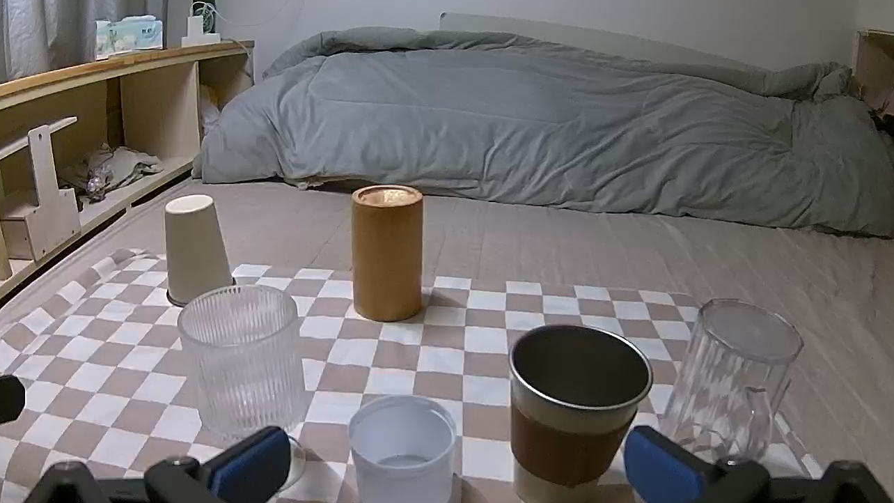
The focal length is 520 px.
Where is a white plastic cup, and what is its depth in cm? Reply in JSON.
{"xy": [402, 439], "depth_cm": 33.3}
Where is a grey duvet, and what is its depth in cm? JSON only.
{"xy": [479, 115], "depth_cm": 111.8}
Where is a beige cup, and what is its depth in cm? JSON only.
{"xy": [580, 382], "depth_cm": 32.5}
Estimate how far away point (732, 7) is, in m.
1.244
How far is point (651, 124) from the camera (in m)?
1.170
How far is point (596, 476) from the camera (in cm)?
29.8
